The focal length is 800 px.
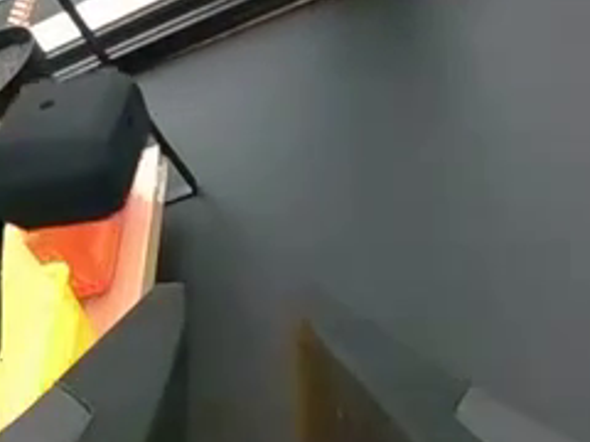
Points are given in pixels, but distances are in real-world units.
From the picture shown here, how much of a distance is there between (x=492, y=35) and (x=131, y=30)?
339mm

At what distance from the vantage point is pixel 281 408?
1.302 ft

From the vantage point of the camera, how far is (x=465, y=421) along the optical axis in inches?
2.83

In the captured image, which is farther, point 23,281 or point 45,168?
point 23,281

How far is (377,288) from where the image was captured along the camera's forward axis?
42.2 centimetres

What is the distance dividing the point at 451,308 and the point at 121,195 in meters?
0.21

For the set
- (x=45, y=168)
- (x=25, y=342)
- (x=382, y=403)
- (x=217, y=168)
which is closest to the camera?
(x=382, y=403)

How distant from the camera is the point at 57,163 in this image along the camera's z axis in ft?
0.72

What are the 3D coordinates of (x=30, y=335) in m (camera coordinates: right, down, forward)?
(-0.124, 0.054, 0.363)

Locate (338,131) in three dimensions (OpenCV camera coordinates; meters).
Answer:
(0.025, -0.057, 0.515)

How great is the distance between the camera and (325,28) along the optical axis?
1.962ft

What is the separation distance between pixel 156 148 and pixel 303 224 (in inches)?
4.54

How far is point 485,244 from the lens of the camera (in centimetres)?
41.5

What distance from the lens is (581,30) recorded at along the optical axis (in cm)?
48.6

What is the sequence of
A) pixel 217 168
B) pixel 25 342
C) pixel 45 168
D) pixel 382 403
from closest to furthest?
pixel 382 403 < pixel 45 168 < pixel 25 342 < pixel 217 168

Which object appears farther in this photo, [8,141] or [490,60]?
[490,60]

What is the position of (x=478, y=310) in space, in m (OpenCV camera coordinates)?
(0.083, 0.041, 0.392)

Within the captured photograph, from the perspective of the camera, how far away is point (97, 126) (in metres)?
0.23

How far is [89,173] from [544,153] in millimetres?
288

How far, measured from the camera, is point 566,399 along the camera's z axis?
1.145ft

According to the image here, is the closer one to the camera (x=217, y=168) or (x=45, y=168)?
(x=45, y=168)

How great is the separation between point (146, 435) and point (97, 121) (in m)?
0.18
